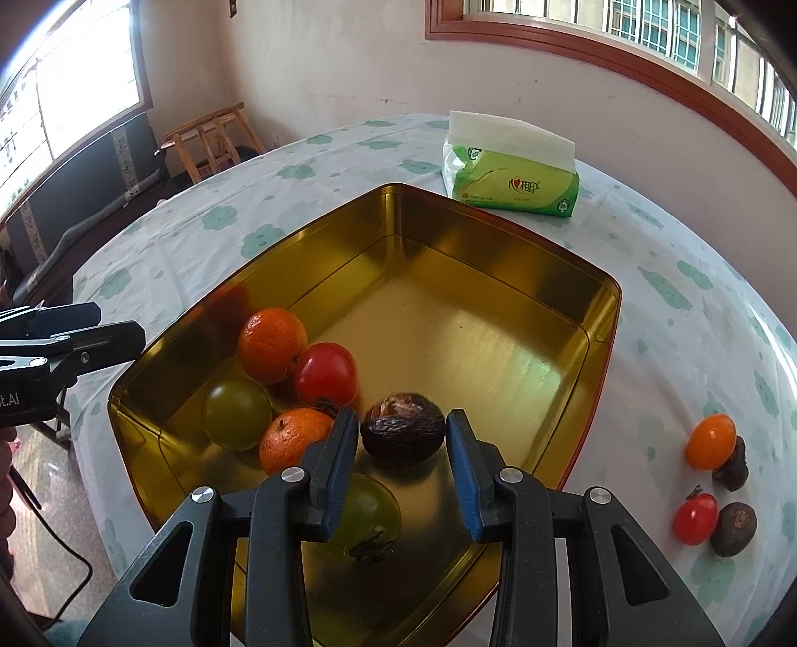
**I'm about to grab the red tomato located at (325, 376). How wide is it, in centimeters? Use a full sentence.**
A grasp on the red tomato located at (325, 376) requires a jaw opening of about 3.0 centimetres.

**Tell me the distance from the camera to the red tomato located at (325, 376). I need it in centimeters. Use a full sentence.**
The camera sees the red tomato located at (325, 376) at a depth of 13.6 centimetres.

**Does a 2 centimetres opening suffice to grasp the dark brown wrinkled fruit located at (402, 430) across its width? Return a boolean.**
false

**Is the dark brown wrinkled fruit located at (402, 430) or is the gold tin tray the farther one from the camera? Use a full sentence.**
Looking at the dark brown wrinkled fruit located at (402, 430) and the gold tin tray, the one further back is the gold tin tray.

